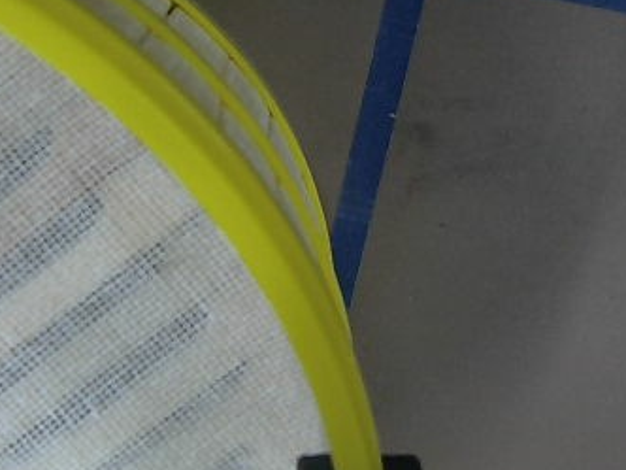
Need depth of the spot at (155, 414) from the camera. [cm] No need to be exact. 17 centimetres
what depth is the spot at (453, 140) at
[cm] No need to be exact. 24 centimetres
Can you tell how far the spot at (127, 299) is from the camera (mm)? 157 millimetres
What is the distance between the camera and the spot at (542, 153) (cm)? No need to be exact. 24 centimetres
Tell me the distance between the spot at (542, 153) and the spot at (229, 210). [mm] 149 millimetres
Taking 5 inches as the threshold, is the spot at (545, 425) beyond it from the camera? yep
